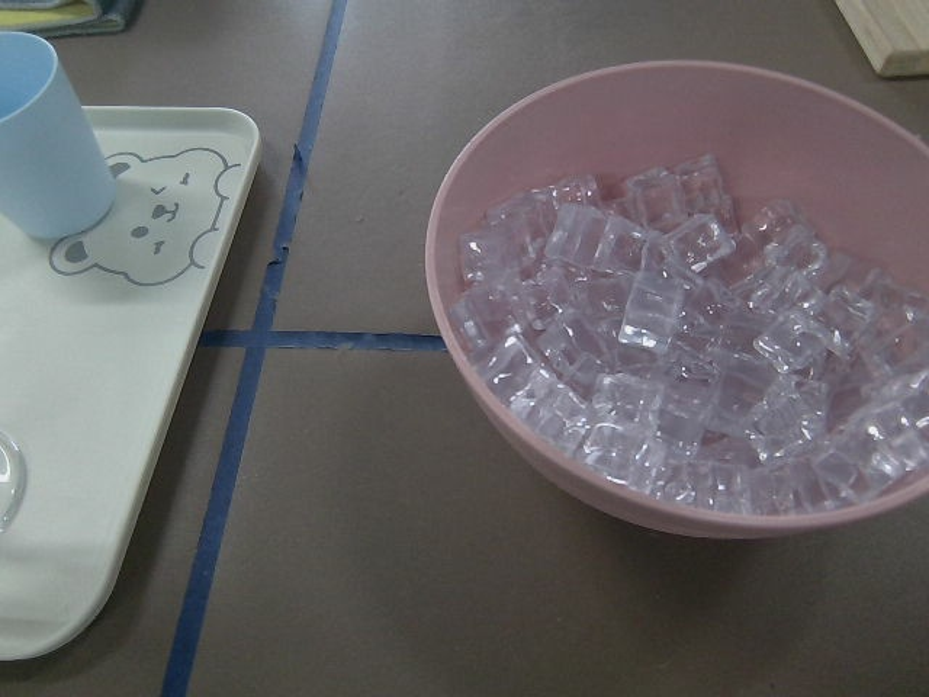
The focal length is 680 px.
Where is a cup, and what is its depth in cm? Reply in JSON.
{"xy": [55, 180], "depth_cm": 34.9}
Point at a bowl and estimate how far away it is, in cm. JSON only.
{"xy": [788, 138], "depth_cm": 29.2}
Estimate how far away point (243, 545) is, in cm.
28.6
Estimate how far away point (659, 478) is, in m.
0.212
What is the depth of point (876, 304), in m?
0.268
